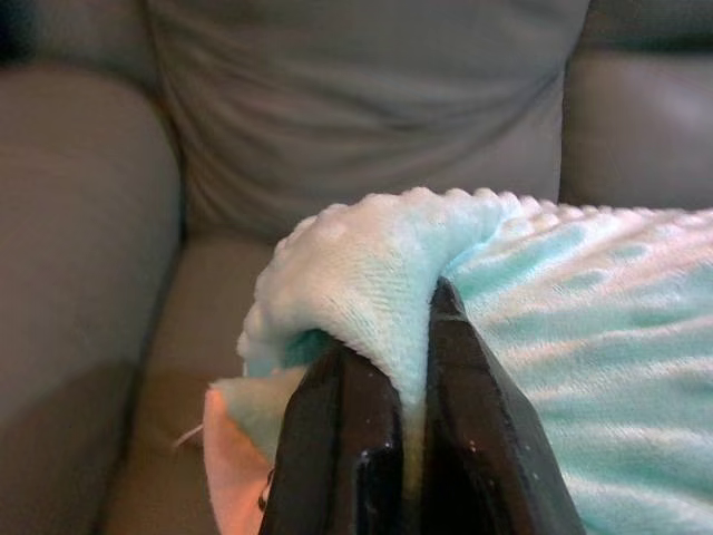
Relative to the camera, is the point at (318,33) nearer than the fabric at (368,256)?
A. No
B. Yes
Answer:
A
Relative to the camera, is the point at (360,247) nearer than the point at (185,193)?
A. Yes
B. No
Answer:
A
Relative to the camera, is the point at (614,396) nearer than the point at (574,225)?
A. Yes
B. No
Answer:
A
